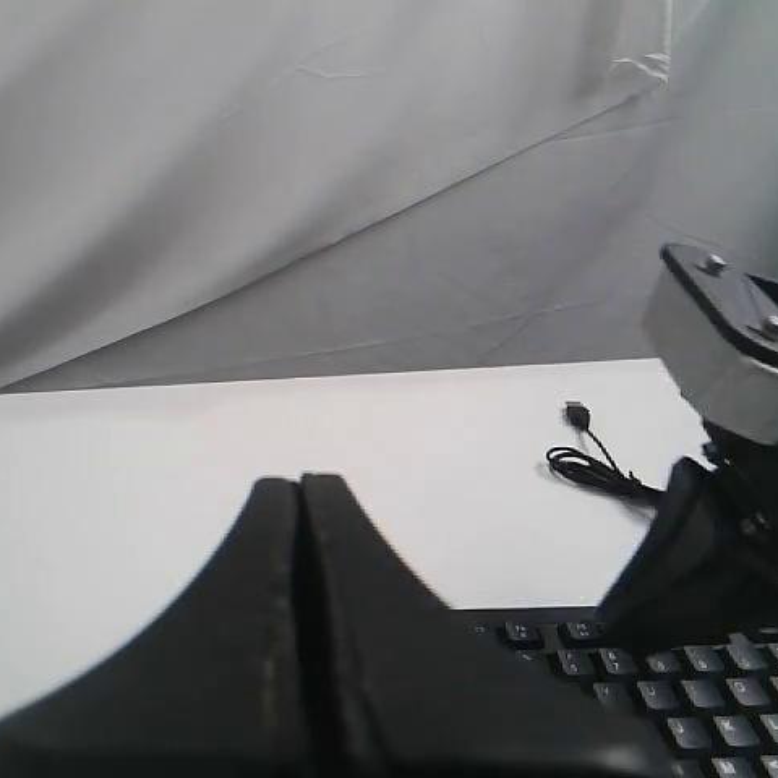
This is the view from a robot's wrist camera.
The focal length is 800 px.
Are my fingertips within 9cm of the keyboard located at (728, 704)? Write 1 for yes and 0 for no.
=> 0
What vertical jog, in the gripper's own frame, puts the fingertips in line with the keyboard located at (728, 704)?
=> 11.4cm down
